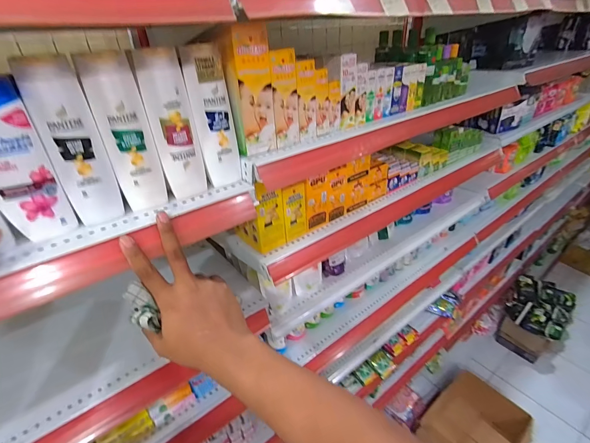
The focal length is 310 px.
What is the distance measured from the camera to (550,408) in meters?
1.512

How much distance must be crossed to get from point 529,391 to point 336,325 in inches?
56.78

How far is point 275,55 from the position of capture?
0.436 metres

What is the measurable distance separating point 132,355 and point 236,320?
0.243 metres

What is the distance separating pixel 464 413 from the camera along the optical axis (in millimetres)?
1500

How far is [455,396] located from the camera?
154.3cm

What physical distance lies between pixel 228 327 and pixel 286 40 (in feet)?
2.363

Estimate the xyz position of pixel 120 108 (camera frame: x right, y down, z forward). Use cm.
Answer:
(-19.5, -12.6, 34.7)

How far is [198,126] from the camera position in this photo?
41.8cm

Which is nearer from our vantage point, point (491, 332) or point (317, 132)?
point (317, 132)

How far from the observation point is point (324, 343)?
78.3 centimetres

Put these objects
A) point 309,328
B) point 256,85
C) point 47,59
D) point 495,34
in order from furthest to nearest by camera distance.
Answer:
point 495,34 > point 309,328 > point 256,85 > point 47,59

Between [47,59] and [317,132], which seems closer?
[47,59]

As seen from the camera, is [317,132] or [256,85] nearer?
[256,85]

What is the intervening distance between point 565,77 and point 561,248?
1.471 metres

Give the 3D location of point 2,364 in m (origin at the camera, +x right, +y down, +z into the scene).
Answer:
(-0.463, 0.226, 0.491)

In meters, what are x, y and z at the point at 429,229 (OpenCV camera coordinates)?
(0.437, 0.027, 1.010)

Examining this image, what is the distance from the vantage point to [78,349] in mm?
512

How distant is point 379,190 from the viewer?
0.701 meters

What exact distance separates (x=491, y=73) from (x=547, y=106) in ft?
1.470

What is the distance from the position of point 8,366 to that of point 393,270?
2.913 feet

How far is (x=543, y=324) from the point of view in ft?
5.164

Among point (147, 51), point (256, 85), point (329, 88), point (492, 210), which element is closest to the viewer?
point (147, 51)
